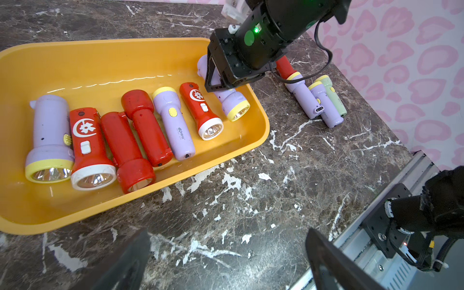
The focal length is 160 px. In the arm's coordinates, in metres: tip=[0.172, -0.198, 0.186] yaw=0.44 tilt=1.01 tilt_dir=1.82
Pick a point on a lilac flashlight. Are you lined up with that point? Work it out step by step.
Lilac flashlight: at (166, 102)
Spot straight below the gripper: (192, 240)
Gap right in the picture ≈ -0.069 m
Gap up in the picture ≈ 0.192 m
Picture right, in the arm's axes = (cos(yaw), sin(yaw)) = (cos(0.44), sin(0.44)) = (0.905, 0.426)
Picture up, in the arm's axes = (-sin(yaw), cos(yaw)) = (-0.426, 0.905)
Move = gap right * picture right + gap up * picture up = -0.069 * (0.905, 0.426) + 0.192 * (-0.426, 0.905) = (-0.144, 0.144) m
Target = tip + move = (0.172, -0.198) + (-0.144, 0.144) = (0.028, -0.054) m
Length of the move = sqrt((-0.144)^2 + 0.144^2) = 0.204 m
Lined up (within 0.02 m)? 0.204 >= 0.02, so no
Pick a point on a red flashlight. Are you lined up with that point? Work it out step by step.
Red flashlight: at (136, 101)
Spot straight below the gripper: (192, 240)
Gap right in the picture ≈ -0.114 m
Gap up in the picture ≈ 0.181 m
Picture right, in the arm's axes = (cos(yaw), sin(yaw)) = (cos(0.44), sin(0.44)) = (0.905, 0.426)
Picture up, in the arm's axes = (-sin(yaw), cos(yaw)) = (-0.426, 0.905)
Move = gap right * picture right + gap up * picture up = -0.114 * (0.905, 0.426) + 0.181 * (-0.426, 0.905) = (-0.180, 0.115) m
Target = tip + move = (0.172, -0.198) + (-0.180, 0.115) = (-0.008, -0.083) m
Length of the move = sqrt((-0.180)^2 + 0.115^2) = 0.214 m
Lined up (within 0.02 m)? 0.214 >= 0.02, so no
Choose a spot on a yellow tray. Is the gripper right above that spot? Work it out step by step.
Yellow tray: at (86, 71)
Spot straight below the gripper: (192, 240)
Gap right in the picture ≈ -0.207 m
Gap up in the picture ≈ 0.234 m
Picture right, in the arm's axes = (cos(yaw), sin(yaw)) = (cos(0.44), sin(0.44)) = (0.905, 0.426)
Picture up, in the arm's axes = (-sin(yaw), cos(yaw)) = (-0.426, 0.905)
Move = gap right * picture right + gap up * picture up = -0.207 * (0.905, 0.426) + 0.234 * (-0.426, 0.905) = (-0.287, 0.124) m
Target = tip + move = (0.172, -0.198) + (-0.287, 0.124) = (-0.115, -0.074) m
Length of the move = sqrt((-0.287)^2 + 0.124^2) = 0.313 m
Lined up (within 0.02 m)? 0.313 >= 0.02, so no
